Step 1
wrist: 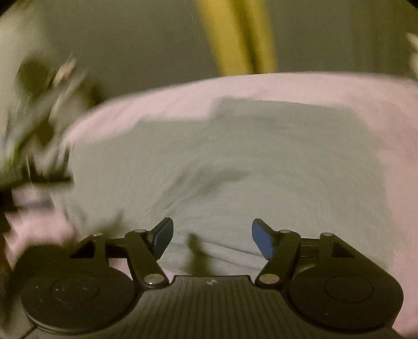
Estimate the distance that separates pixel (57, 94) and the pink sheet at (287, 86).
The distance separating pixel (57, 94) and the pink sheet at (287, 86) is roughly 193.5 centimetres.
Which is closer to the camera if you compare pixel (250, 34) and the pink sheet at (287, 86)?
Looking at pixel (250, 34) and the pink sheet at (287, 86), the camera sits closer to the pink sheet at (287, 86).
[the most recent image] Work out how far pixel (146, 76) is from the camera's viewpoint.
The estimated depth of pixel (146, 76) from the camera is 131.4 centimetres.
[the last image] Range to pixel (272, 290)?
The range from the camera to pixel (272, 290) is 5.2 centimetres.
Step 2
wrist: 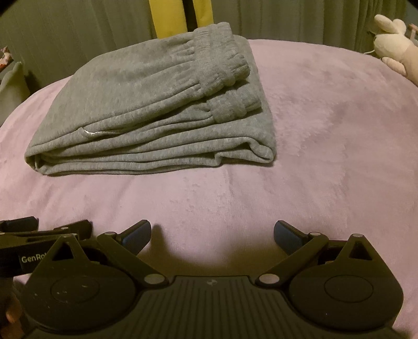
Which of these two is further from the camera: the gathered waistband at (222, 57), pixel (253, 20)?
For the gathered waistband at (222, 57) versus pixel (253, 20), the deeper object is pixel (253, 20).
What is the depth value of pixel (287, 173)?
Pixel (287, 173) has a depth from the camera of 18.6 centimetres.
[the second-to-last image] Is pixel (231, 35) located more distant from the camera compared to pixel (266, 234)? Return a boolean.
true
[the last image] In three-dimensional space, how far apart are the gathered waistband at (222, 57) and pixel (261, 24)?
The real-world distance between the gathered waistband at (222, 57) and pixel (261, 24) is approximately 104.1 centimetres.
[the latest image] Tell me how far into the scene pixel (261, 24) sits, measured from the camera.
The distance from the camera to pixel (261, 24) is 83.1 centimetres.
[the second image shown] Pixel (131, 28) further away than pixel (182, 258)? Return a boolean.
true
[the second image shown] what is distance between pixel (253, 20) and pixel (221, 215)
Taking depth into account, pixel (253, 20) and pixel (221, 215) are 114.2 centimetres apart.
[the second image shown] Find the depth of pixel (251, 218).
Measured from the camera, pixel (251, 218) is 16.7 centimetres away.
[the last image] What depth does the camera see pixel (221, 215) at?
Pixel (221, 215) is at a depth of 17.2 centimetres.
